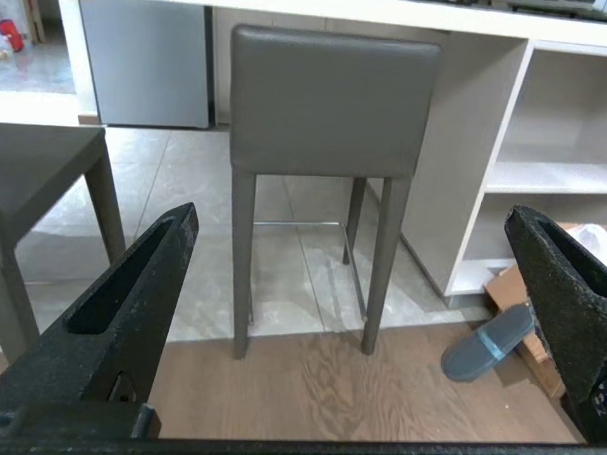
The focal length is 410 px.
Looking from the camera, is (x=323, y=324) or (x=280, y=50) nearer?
(x=280, y=50)

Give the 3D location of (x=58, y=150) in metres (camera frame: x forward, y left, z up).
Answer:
(0.700, 0.410, 0.129)

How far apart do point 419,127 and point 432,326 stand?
2.211ft

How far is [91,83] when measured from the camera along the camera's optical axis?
2.289 m

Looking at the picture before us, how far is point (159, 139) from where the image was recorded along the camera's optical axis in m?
2.294

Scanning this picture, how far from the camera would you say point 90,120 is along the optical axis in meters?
2.420

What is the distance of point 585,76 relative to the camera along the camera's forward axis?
1235 millimetres

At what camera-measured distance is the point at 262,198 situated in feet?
5.935

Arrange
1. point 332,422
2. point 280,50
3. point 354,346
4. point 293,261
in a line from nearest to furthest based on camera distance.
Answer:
point 280,50 < point 332,422 < point 354,346 < point 293,261

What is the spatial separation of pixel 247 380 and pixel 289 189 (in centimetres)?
105.4

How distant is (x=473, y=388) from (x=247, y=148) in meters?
0.823

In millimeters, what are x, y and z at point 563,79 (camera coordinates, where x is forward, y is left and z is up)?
(1230, -809, 460)

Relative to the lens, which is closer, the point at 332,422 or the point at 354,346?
the point at 332,422

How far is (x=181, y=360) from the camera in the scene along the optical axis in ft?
3.434

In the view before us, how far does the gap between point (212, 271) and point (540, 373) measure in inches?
39.52

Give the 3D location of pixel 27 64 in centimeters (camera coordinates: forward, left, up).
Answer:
(336.9, 221.8, 131.1)

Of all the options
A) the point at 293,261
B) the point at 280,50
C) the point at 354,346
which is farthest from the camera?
the point at 293,261

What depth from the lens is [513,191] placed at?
1015mm

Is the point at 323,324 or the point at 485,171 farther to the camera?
the point at 323,324

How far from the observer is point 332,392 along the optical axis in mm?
995

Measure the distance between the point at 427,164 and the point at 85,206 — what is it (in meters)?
1.299

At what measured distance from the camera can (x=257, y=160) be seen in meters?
0.782

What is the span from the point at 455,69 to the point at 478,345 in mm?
740
